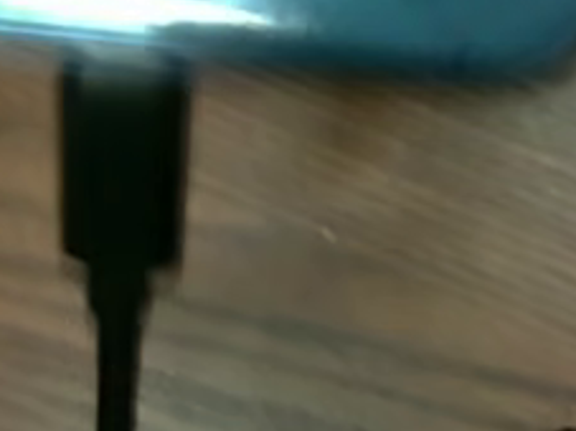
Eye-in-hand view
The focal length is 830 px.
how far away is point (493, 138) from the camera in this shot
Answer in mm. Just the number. 182
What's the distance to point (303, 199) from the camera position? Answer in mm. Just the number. 190
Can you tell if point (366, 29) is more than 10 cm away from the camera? no
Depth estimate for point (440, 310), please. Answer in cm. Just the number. 18.7
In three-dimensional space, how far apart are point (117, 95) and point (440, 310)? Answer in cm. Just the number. 12.7
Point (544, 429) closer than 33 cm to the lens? yes
